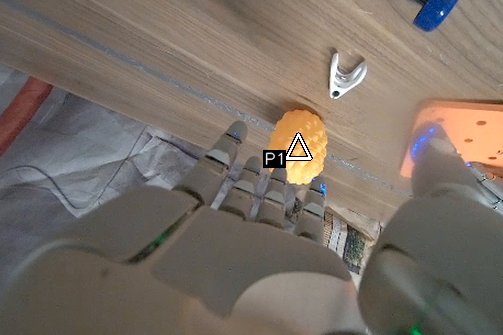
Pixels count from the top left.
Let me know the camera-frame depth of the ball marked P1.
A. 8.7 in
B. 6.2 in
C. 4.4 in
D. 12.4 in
D
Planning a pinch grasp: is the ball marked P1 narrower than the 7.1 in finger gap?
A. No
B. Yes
B
